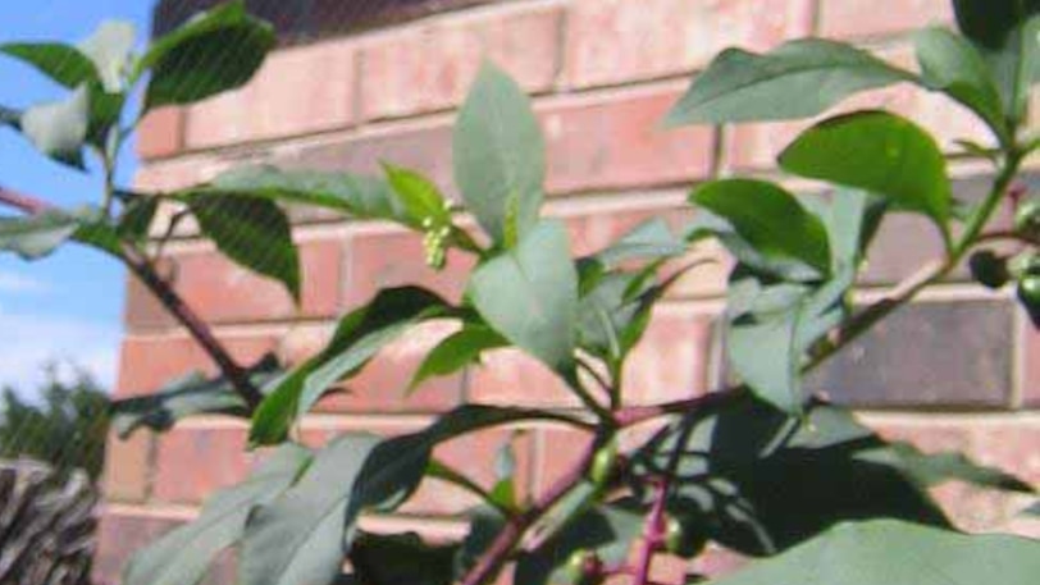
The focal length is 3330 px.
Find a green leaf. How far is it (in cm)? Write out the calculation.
Position in the image: (781, 82)
Opposite edges: (671, 110), (910, 72)
Size in pixels = √((910 - 671)² + (110 - 72)²) = 242 px
Real size ≈ 8.6 cm
Distance = focal length · real size / size in pixels = 3330 · 8.6 / 242 = 118.3 cm
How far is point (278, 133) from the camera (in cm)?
204.2
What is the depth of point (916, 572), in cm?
81.3
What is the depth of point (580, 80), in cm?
182.5
